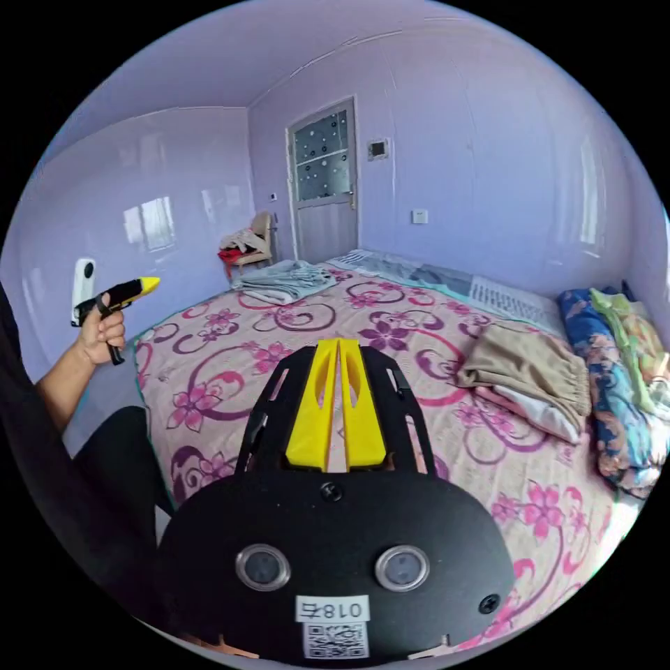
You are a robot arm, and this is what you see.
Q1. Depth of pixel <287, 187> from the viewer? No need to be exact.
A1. 168 cm

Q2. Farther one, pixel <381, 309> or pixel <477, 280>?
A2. pixel <477, 280>

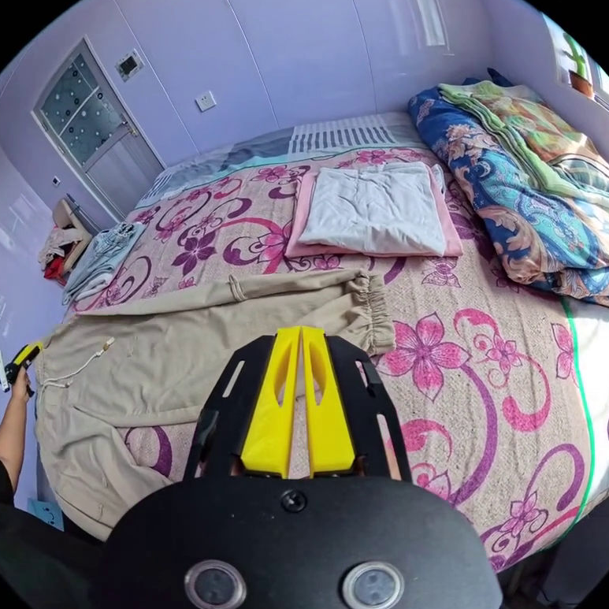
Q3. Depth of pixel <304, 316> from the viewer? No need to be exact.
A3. 35 cm

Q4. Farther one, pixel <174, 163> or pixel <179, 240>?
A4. pixel <174, 163>

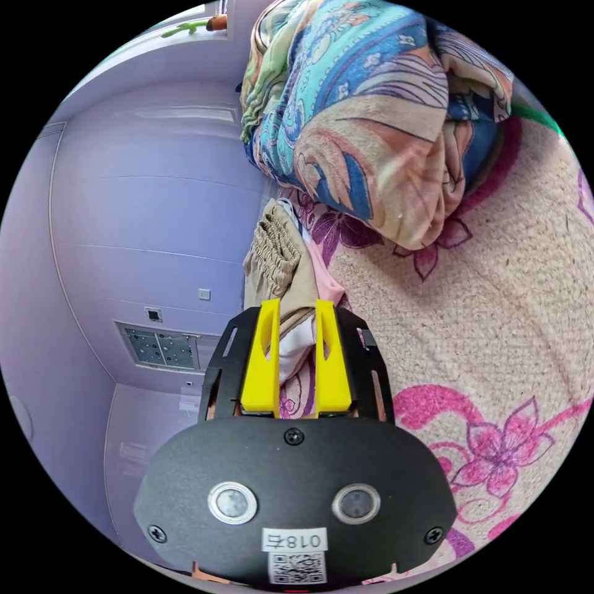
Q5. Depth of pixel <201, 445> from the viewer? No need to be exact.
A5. 4 cm

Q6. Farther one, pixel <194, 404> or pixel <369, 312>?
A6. pixel <194, 404>

